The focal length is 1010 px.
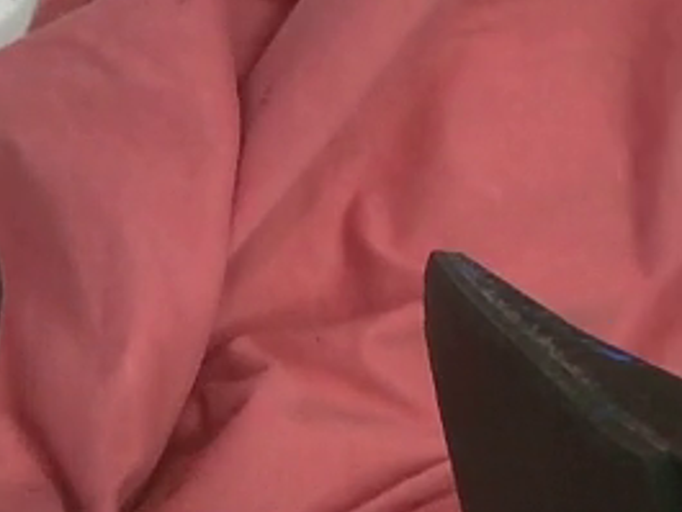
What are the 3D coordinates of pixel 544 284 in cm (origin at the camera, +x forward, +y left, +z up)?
(32.8, -6.2, -0.8)

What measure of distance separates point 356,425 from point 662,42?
15.0cm

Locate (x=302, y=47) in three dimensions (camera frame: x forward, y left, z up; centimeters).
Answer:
(27.6, 1.1, 5.8)

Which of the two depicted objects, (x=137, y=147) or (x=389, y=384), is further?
(x=389, y=384)

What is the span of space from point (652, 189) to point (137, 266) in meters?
0.165

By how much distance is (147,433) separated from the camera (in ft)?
0.859

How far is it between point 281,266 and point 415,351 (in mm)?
47

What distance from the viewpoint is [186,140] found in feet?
0.909

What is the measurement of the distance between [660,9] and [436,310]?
205 millimetres

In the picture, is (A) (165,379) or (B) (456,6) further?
(B) (456,6)

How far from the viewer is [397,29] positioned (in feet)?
0.891

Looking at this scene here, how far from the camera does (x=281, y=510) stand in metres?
0.268

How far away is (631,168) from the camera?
32.7cm

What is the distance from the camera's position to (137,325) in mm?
266

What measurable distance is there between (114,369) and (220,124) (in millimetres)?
73

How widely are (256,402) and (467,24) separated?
0.438ft

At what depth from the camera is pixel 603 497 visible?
0.284ft

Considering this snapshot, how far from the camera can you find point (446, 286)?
5.46 inches

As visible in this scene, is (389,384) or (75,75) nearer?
(75,75)

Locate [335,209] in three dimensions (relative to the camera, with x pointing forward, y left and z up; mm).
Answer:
(306, 2, 14)

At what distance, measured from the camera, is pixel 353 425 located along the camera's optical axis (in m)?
0.296
